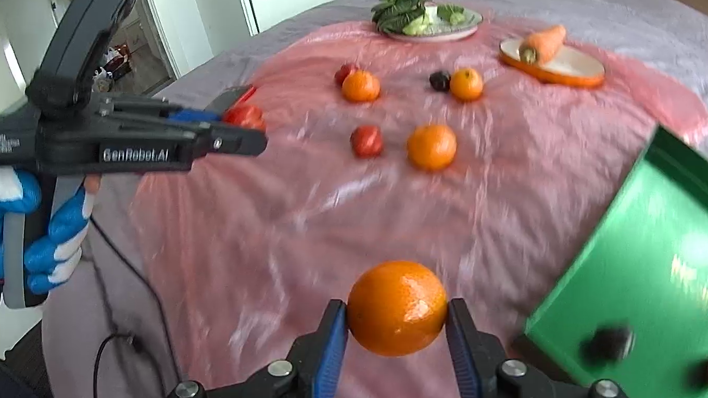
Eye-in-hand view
Query: Is the orange at [397, 306] narrow enough to fit between fingers that open to 70 mm? Answer yes or no.
Result: Yes
Query: can you tell me if the dark fruit at [441, 80] is down or up from the orange at [397, 306] in the picture?
Result: Up
Query: Does the red fruit at [366, 139] measure over 10 mm across? Answer yes or no.
Result: Yes
Query: If the robot picked up the red fruit at [366, 139] and carried it over to the orange at [397, 306], would it move up or down in the image?
Result: Down
Query: Benchmarked against the orange at [397, 306], is the red fruit at [366, 139] farther or closer from the viewer's standpoint?
Result: Farther
Query: If the robot picked up the dark fruit at [441, 80] and carried it to the orange at [397, 306], would that object end up farther from the camera or closer to it than where it started?
Result: Closer
